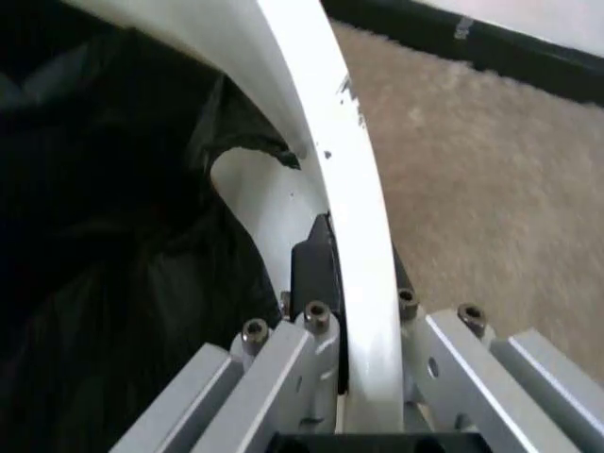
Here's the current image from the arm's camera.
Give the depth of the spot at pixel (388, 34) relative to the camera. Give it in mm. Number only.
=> 379
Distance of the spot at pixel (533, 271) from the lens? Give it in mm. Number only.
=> 336
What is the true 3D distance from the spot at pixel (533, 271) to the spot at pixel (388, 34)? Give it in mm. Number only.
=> 267
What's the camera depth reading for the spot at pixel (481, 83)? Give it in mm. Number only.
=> 365
